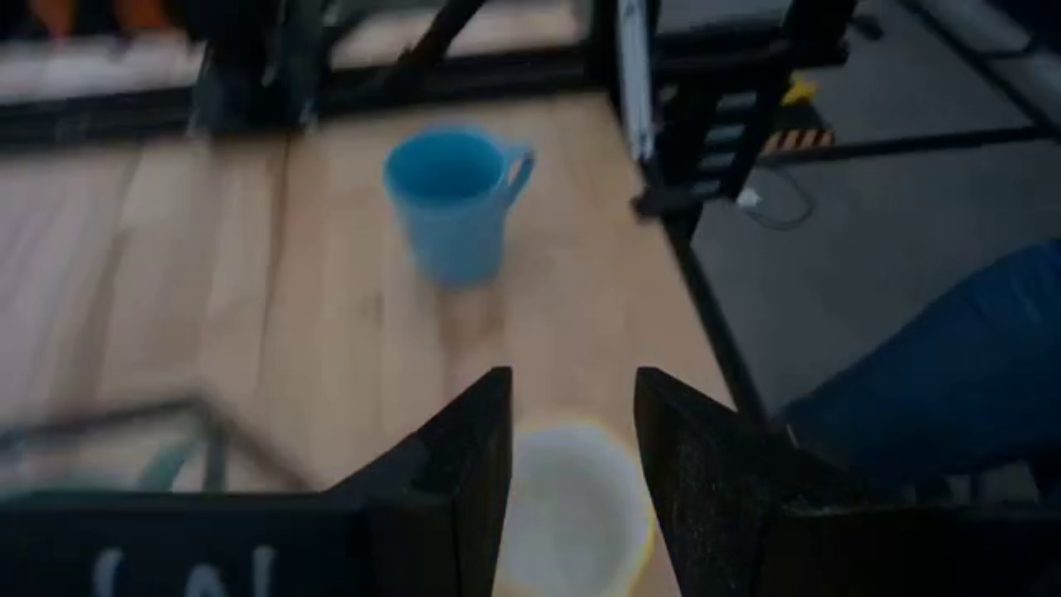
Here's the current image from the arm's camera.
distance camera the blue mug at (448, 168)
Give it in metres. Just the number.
0.415
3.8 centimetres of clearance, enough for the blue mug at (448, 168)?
No.
